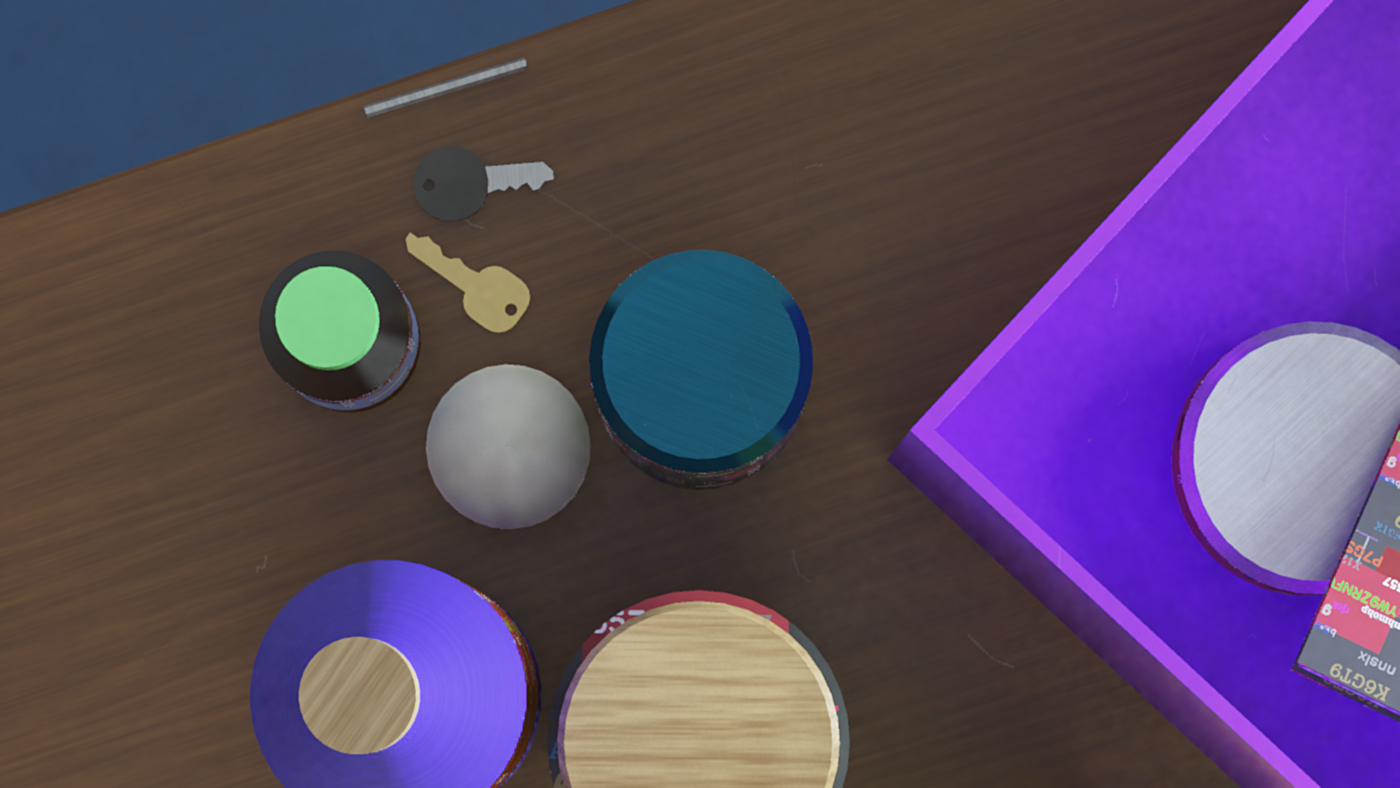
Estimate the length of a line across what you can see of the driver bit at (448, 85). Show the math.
Physical span ≈ 5.3 cm
Opposite edges: (365, 111), (525, 63)
Span in the image = √((525 - 365)² + (111 - 63)²) = 167 px
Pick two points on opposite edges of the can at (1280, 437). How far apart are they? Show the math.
Physical span ≈ 8.3 cm
Opposite edges: (1223, 567), (1331, 323)
Span in the image = √((1331 - 1223)² + (567 - 323)²) = 267 px
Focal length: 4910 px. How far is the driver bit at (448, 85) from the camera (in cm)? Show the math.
Depth = focal length · physical span / span in the image = 4910 · 5.3 / 167 = 155.8 cm
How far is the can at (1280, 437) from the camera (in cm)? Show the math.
Depth = focal length · physical span / span in the image = 4910 · 8.3 / 267 = 152.6 cm
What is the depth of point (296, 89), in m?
2.396
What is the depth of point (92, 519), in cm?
156.1
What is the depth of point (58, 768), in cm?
155.6
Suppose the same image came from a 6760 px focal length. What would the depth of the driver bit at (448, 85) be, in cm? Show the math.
Depth = focal length · physical span / span in the image = 6760 · 5.3 / 167 = 214.5 cm
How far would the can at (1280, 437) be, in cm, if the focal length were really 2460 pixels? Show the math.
Depth = focal length · physical span / span in the image = 2460 · 8.3 / 267 = 76.5 cm
